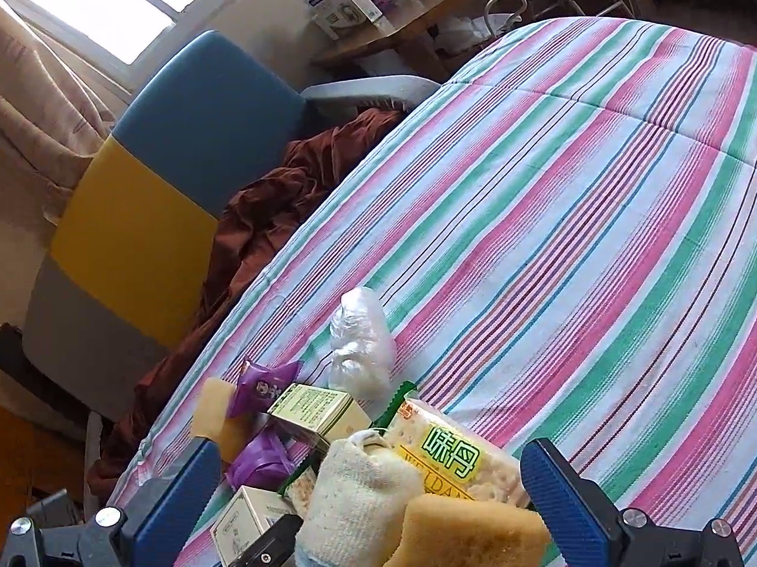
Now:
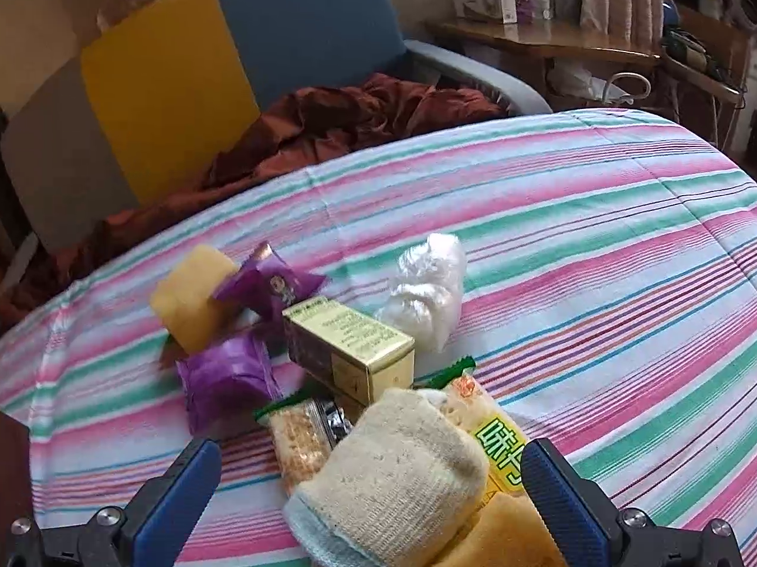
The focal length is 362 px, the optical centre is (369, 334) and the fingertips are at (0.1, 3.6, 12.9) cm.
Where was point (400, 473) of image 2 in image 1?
[337, 504]
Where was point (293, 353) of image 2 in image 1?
[292, 435]
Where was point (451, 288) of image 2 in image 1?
[369, 335]
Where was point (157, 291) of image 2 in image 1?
[192, 428]
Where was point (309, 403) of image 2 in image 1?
[309, 469]
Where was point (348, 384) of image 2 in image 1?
[321, 446]
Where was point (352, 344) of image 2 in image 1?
[307, 418]
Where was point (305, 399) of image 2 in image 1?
[306, 467]
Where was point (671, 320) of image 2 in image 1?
[599, 234]
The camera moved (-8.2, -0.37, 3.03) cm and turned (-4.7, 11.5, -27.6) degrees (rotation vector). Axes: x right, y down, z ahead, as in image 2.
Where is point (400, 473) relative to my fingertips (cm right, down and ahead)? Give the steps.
In image 1: (337, 504)
Lens distortion: small
Corrected for the turn = (337, 504) rotated by (4.7, -11.5, 27.6) degrees = (195, 427)
Shift in x = 195 - 400 = -205 px
Pixels from centre = 195 - 369 = -174 px
Depth = (focal length * move right - pixels from centre * move ahead) / shift = (362 * (-8.2) - (-174) * 3.03) / (-205) = (-2968.4 - (-527.22)) / (-205) = -2441.18 / (-205) = 11.9 cm
Right of the camera ~ 1.1 cm
Down from the camera ~ 4.9 cm
From the fingertips = (right, down, depth) - fingertips = (1.1, 4.9, 11.9) - (0.1, 3.6, 12.9) = (1.0, 1.3, -1.0) cm
Would closing now pinch that exact spot? yes
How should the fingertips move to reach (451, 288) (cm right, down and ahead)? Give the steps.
In image 1: (369, 335)
Lens distortion: small
Corrected for the turn = (369, 335) rotated by (4.7, -11.5, 27.6) degrees = (305, 288)
Shift in x = 305 - 451 = -146 px
Pixels from centre = 305 - 369 = -64 px
Depth = (focal length * move right - pixels from centre * move ahead) / shift = (362 * (-8.2) - (-64) * 3.03) / (-146) = (-2968.4 - (-193.92)) / (-146) = -2774.48 / (-146) = 19.0 cm
Right of the camera = (x - centre x) * depth / focal length = (451 - 369) * 19.0 / 362 = 4.3 cm
Down from the camera = (y - centre y) * depth / focal length = (288 - 334) * 19.0 / 362 = -2.4 cm
From the fingertips = (right, down, depth) - fingertips = (4.3, -2.4, 19.0) - (0.1, 3.6, 12.9) = (4.2, -6.0, 6.1) cm
Would closing now pinch that exact spot? no
